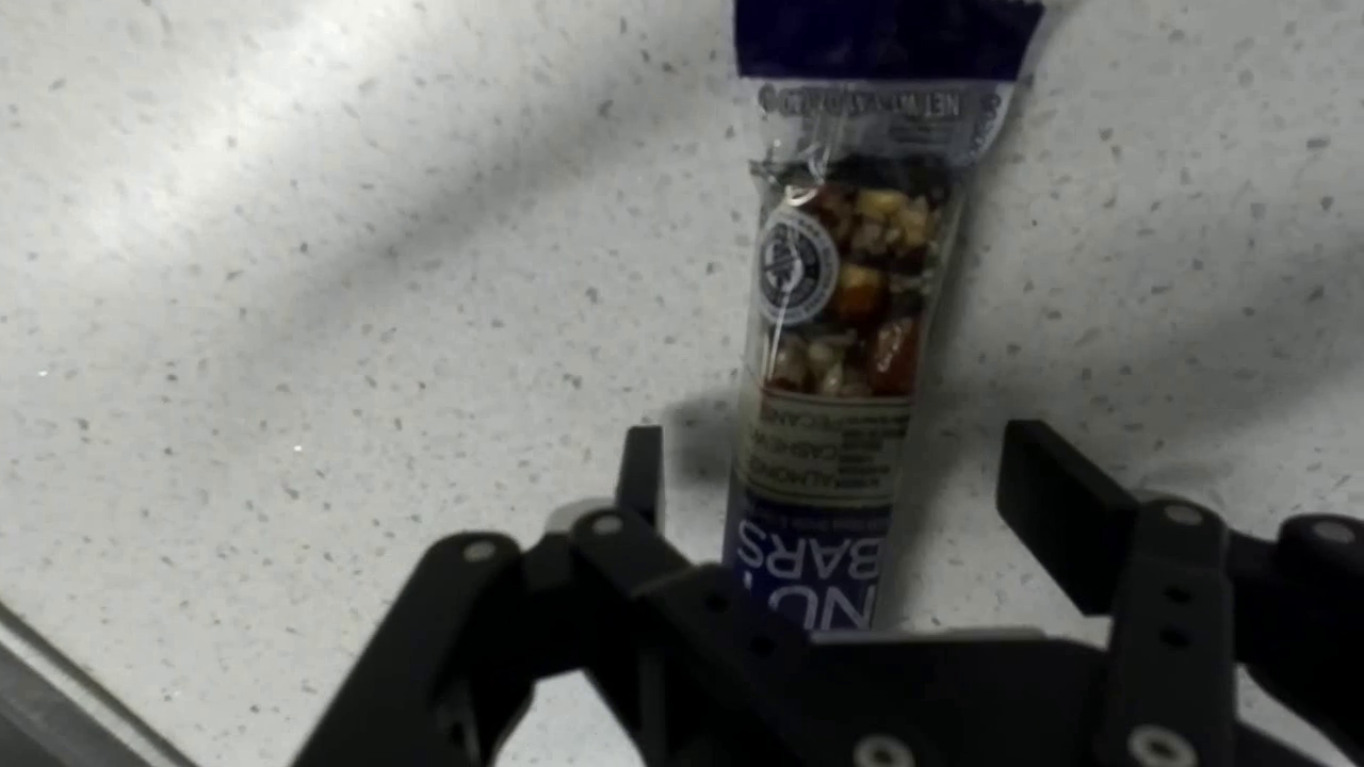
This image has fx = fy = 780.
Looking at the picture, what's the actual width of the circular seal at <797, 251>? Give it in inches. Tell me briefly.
Side to side, the width of the circular seal at <797, 251> is about 0.6 in.
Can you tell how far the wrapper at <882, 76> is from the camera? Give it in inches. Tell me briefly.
In camera coordinates, the wrapper at <882, 76> has a depth of 4.9 in.
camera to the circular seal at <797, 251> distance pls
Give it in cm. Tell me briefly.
The circular seal at <797, 251> lies at roughly 13.1 cm from the camera.
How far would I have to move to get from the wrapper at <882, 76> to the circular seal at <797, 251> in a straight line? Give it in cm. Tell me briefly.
Straight-line distance, the wrapper at <882, 76> to the circular seal at <797, 251>: 3.1 cm.
